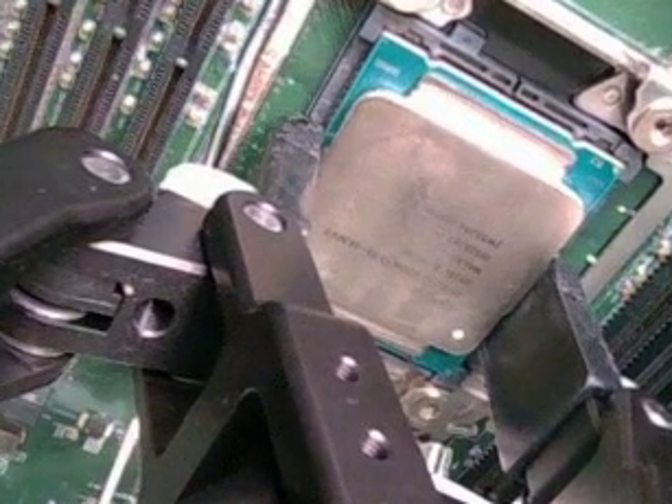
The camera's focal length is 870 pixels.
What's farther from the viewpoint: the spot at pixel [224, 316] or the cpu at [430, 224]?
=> the cpu at [430, 224]
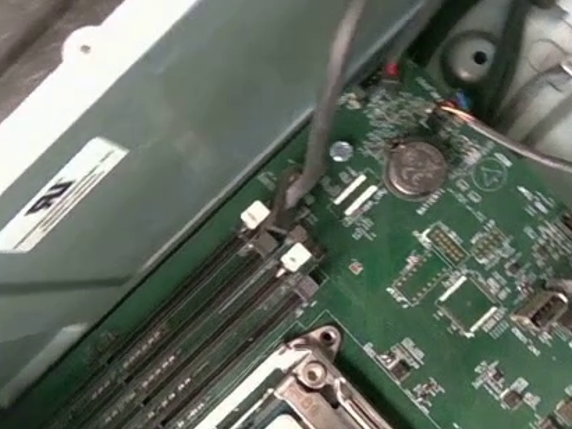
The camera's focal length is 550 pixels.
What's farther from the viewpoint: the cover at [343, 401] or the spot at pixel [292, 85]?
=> the cover at [343, 401]
